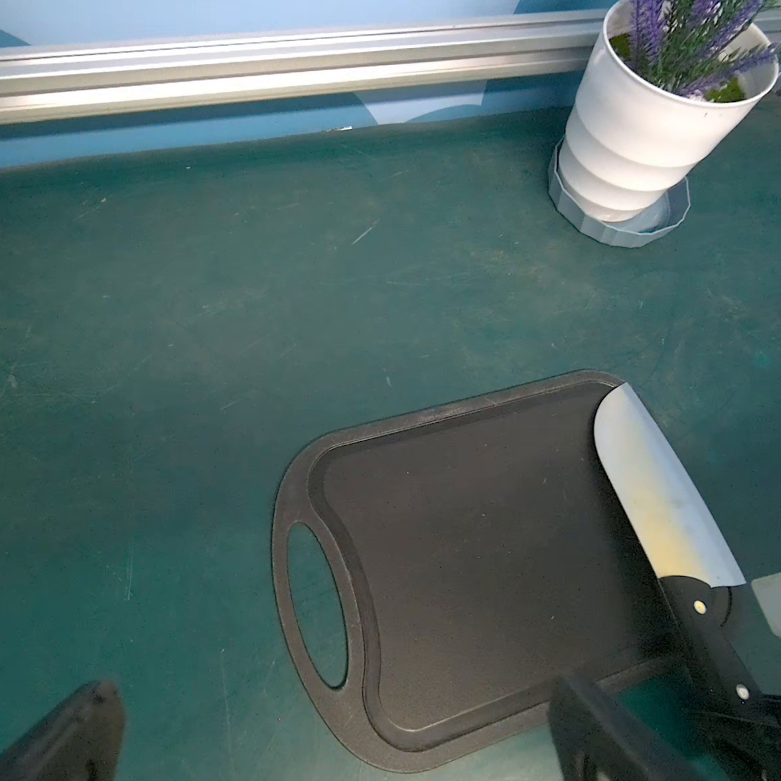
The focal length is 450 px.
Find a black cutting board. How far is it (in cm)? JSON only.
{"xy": [458, 507], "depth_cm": 30.9}
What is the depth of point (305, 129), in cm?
41.5
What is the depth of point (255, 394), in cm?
32.4
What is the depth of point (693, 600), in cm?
27.9
